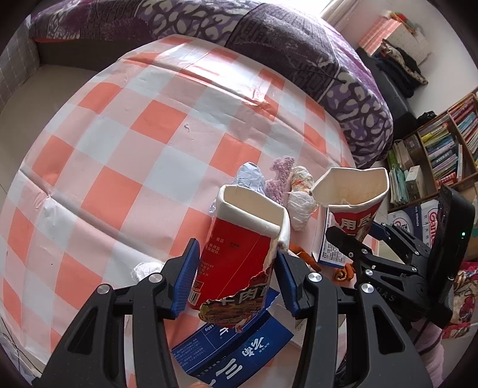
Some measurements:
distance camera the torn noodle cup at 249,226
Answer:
Somewhere near 95 millimetres.
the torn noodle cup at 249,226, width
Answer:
Maybe 40 millimetres.
